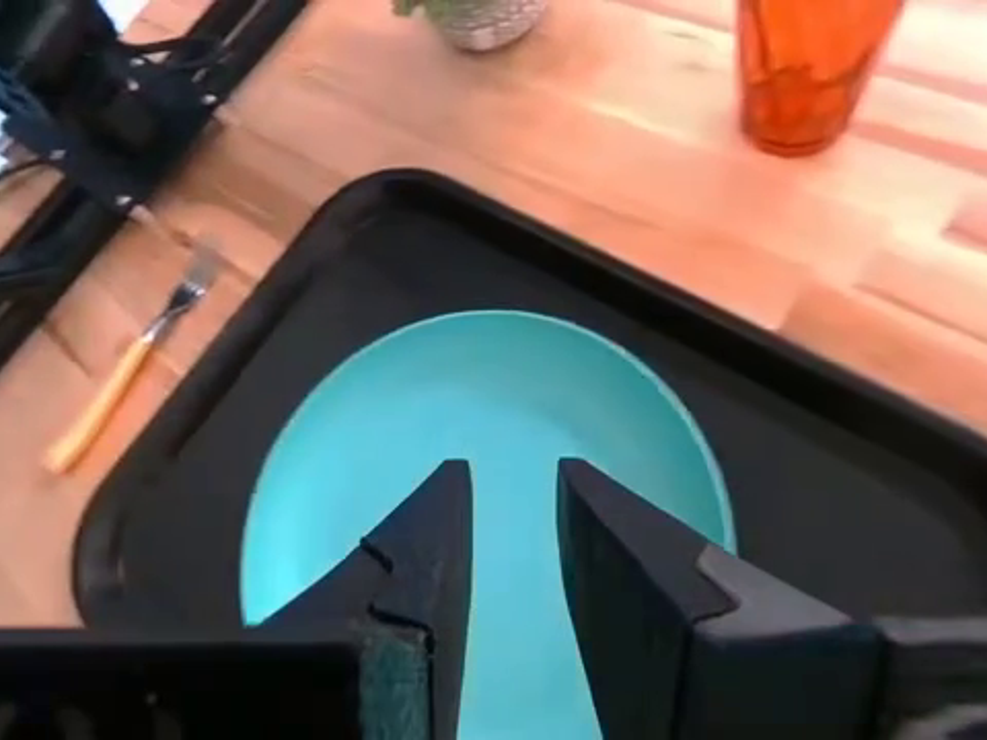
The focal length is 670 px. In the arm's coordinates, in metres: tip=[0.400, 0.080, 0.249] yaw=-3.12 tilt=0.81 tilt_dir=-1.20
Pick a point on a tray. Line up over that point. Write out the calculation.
Tray: pixel (893, 514)
Spot straight below the gripper: (652, 591)
Gap right in the picture ≈ 0.114 m
Gap up in the picture ≈ 0.033 m
Picture right, in the arm's axes = (cos(yaw), sin(yaw)) = (cos(-3.12), sin(-3.12)) = (-1.000, -0.022)
Picture up, in the arm's axes = (-sin(yaw), cos(yaw)) = (0.022, -1.000)
Move = gap right * picture right + gap up * picture up = 0.114 * (-1.000, -0.022) + 0.033 * (0.022, -1.000) = (-0.113, -0.036) m
Target = tip + move = (0.400, 0.080) + (-0.113, -0.036) = (0.287, 0.044) m
Distance to move = sqrt((-0.113)^2 + (-0.036)^2) = 0.119 m
Lined up before moving (within 0.02 m)? 0.119 >= 0.02, so no
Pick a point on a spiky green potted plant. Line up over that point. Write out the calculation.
Spiky green potted plant: pixel (492, 31)
Spot straight below the gripper: (652, 591)
Gap right in the picture ≈ -0.068 m
Gap up in the picture ≈ 0.373 m
Picture right, in the arm's axes = (cos(yaw), sin(yaw)) = (cos(-3.12), sin(-3.12)) = (-1.000, -0.022)
Picture up, in the arm's axes = (-sin(yaw), cos(yaw)) = (0.022, -1.000)
Move = gap right * picture right + gap up * picture up = -0.068 * (-1.000, -0.022) + 0.373 * (0.022, -1.000) = (0.076, -0.372) m
Target = tip + move = (0.400, 0.080) + (0.076, -0.372) = (0.476, -0.292) m
Distance to move = sqrt(0.076^2 + (-0.372)^2) = 0.380 m
Lined up before moving (within 0.02 m)? 0.380 >= 0.02, so no
